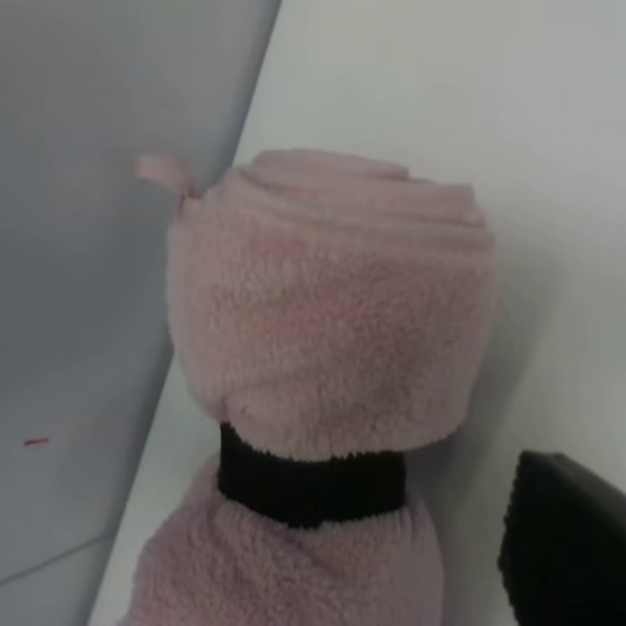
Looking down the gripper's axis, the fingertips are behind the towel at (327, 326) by 9.0 centimetres.
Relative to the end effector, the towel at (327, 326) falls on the right.
